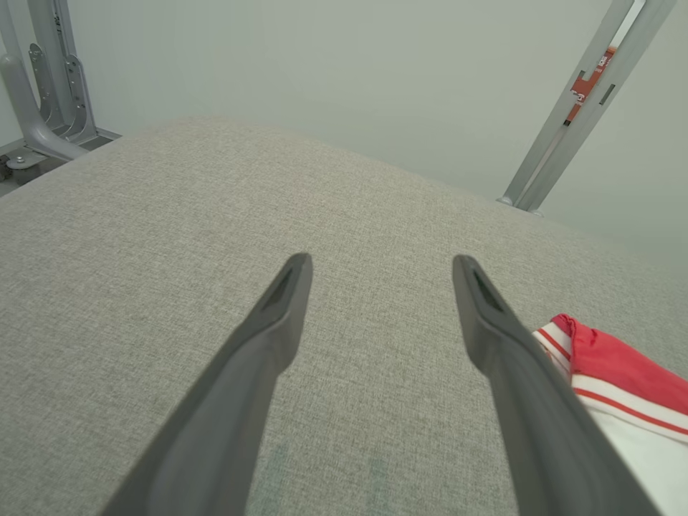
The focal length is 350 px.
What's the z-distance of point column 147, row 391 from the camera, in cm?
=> 17.9 centimeters
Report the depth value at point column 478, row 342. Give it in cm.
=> 8.1 centimeters
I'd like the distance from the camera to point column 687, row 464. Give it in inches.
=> 6.8 inches
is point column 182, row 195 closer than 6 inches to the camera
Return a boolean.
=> False
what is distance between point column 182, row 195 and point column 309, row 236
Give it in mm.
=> 111 millimeters
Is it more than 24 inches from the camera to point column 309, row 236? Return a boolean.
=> False
